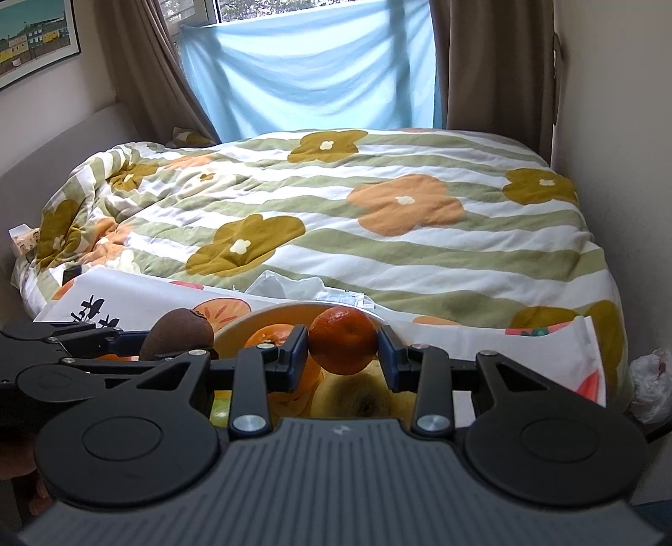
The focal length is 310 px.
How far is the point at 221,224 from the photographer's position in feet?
2.712

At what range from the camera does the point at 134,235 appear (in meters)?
0.879

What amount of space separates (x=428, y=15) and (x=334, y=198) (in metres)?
1.003

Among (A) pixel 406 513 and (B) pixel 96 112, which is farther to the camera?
(B) pixel 96 112

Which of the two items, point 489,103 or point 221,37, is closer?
point 489,103

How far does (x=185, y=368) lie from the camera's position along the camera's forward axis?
8.2 cm

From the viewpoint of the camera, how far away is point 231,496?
3.7cm

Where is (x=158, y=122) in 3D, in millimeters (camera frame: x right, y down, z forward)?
(-1069, -810, 1493)

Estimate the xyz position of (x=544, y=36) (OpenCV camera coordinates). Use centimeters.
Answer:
(77.1, -84.4, 75.7)

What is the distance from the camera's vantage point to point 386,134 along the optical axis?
106.7 centimetres

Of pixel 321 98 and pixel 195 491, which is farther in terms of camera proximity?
pixel 321 98

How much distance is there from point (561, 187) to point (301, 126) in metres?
1.224

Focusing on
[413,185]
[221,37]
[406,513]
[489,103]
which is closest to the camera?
[406,513]

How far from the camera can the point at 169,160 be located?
1.205m

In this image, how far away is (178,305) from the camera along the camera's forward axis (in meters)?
0.333

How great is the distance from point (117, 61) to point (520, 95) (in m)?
2.069

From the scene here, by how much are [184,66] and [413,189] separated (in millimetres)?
1485

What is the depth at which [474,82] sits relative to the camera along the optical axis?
1.018 meters

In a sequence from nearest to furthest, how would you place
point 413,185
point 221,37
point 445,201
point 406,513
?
point 406,513 → point 445,201 → point 413,185 → point 221,37

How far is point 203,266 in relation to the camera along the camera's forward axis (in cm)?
70.0

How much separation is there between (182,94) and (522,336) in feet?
5.872

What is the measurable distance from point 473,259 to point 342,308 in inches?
20.13

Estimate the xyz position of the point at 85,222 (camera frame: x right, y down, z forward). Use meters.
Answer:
(-0.924, -0.136, 0.853)
